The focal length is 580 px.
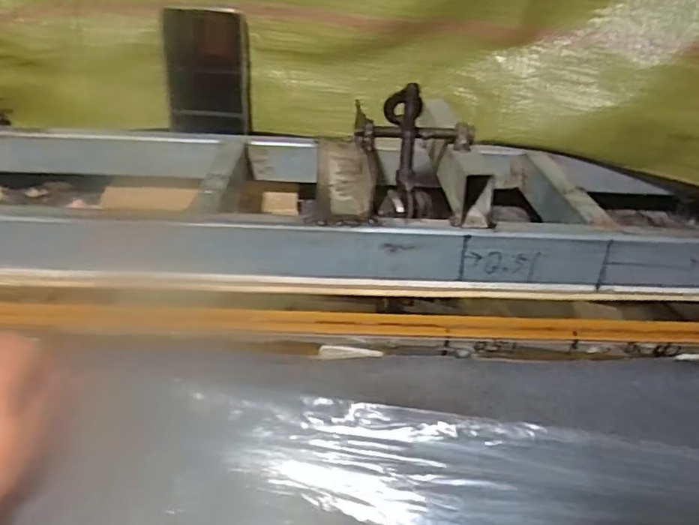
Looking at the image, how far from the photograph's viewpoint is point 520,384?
46.8cm

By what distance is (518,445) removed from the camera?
393 millimetres

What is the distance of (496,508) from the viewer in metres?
0.381

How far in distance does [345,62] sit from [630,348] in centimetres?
36.2

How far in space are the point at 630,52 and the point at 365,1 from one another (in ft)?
0.768

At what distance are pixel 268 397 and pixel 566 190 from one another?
28.9cm

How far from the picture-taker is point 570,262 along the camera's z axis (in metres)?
0.407

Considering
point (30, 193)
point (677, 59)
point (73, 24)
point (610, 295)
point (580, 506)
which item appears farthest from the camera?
point (30, 193)

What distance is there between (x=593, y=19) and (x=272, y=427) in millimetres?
432

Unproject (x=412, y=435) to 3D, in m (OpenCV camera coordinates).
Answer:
(0.045, 0.122, 0.408)

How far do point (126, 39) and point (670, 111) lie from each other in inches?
19.62

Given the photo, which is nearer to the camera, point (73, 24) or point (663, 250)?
point (663, 250)

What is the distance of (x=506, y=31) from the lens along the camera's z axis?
20.64 inches

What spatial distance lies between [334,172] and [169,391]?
0.212m

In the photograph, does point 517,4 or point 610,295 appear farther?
point 517,4

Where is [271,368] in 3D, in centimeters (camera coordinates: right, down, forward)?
(-6.1, 8.3, 45.6)

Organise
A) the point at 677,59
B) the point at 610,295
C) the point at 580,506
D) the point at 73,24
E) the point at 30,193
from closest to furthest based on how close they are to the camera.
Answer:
1. the point at 580,506
2. the point at 610,295
3. the point at 677,59
4. the point at 73,24
5. the point at 30,193

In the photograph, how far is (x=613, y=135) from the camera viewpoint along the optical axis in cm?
53.1

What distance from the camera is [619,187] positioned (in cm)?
60.7

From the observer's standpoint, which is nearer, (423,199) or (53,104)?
(423,199)

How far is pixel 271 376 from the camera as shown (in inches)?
17.74

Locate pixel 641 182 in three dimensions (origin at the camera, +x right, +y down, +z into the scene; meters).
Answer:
(0.298, -0.081, 0.592)

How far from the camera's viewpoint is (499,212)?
62.2 cm
